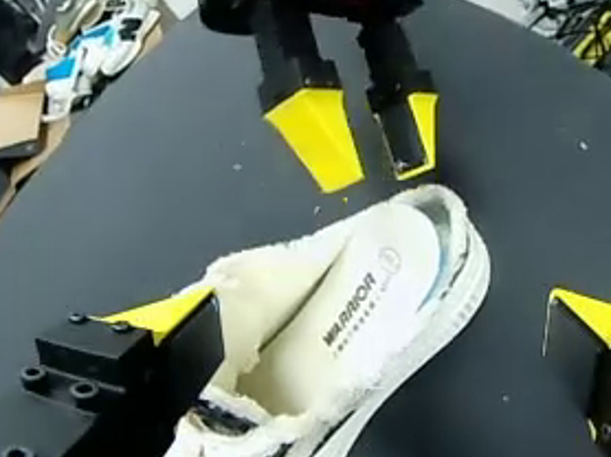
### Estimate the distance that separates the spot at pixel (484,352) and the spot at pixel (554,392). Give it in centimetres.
Approx. 4.6 cm.

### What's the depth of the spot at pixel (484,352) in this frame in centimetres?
Approx. 24.1 cm.

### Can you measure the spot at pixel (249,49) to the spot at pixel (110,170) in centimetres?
Approx. 21.3 cm.

